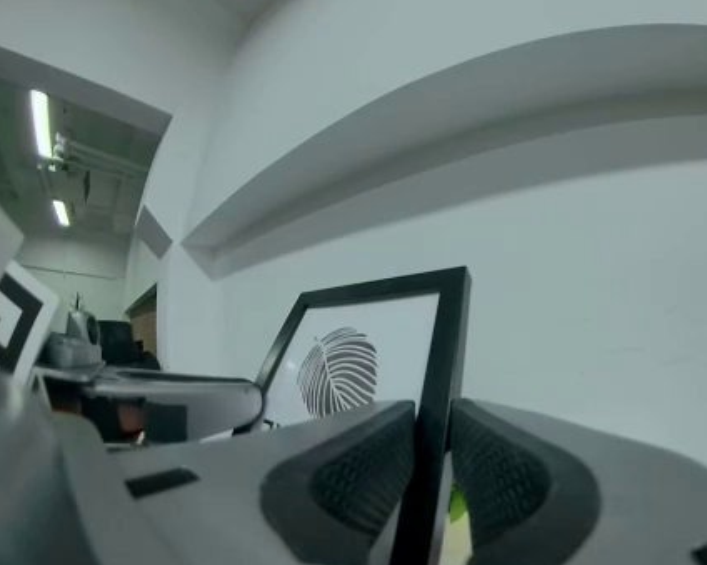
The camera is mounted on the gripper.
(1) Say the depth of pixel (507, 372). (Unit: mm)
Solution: 337 millimetres.
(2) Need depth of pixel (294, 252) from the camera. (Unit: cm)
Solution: That's 72.1 centimetres.
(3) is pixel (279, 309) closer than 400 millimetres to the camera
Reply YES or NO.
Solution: NO
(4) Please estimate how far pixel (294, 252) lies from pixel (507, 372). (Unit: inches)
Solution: Roughly 23.8 inches.
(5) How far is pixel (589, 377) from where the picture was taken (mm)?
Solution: Somewhere near 251 millimetres.
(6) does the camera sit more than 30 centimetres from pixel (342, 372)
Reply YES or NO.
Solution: NO
